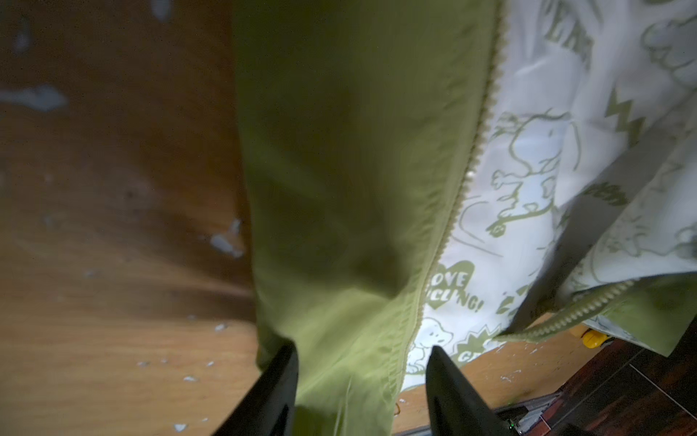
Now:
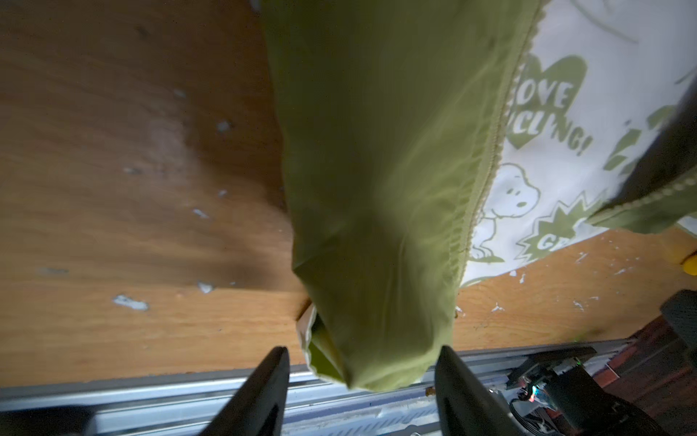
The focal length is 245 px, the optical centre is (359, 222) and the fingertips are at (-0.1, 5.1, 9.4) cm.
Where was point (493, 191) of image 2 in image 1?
[420, 334]
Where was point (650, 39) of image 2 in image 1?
[510, 255]
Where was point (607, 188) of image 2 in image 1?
[501, 322]
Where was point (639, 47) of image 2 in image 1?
[504, 258]
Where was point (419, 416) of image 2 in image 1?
out of view
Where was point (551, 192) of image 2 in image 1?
[462, 330]
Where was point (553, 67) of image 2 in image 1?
[453, 266]
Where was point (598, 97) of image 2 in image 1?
[484, 281]
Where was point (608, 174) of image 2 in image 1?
[500, 316]
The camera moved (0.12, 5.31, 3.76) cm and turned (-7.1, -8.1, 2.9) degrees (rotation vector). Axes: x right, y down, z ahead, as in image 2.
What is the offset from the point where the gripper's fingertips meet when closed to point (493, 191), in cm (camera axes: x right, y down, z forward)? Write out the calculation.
Same point in image 1: (420, 334)
Lens distortion: small, but non-square pixels can throw off triangulation
Depth by eye: about 10.4 cm
Right of the camera = (x - centre x) * depth / focal length = (493 - 359) * 10.4 / 245 = 5.7 cm
Down from the camera = (y - centre y) * depth / focal length = (191 - 222) * 10.4 / 245 = -1.3 cm
From the fingertips = (right, down, depth) - fingertips = (5.7, -1.3, 10.4) - (-0.1, 5.1, 9.4) = (5.8, -6.4, 1.0) cm
Is that point where the fingertips would close? no
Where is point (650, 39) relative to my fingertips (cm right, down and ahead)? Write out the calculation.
Same point in image 1: (510, 255)
Lens distortion: small
Corrected for the turn = (510, 255) rotated by (7.1, 8.1, -2.9) degrees = (562, 217)
Parallax in y = 217 - 39 = 178 px
Pixels from centre = 217 - 222 = -5 px
Depth = (focal length * move down - pixels from centre * move ahead) / parallax = (245 * 5.31 - (-5) * 3.76) / 178 = (1300.95 - (-18.8)) / 178 = 1319.75 / 178 = 7.4 cm
Right of the camera: about 8.8 cm
Down from the camera: about -5.2 cm
From the fingertips = (right, down, depth) - fingertips = (8.8, -5.2, 7.4) - (-0.1, 5.1, 9.4) = (8.9, -10.3, -2.0) cm
Is that point where the fingertips would close? no
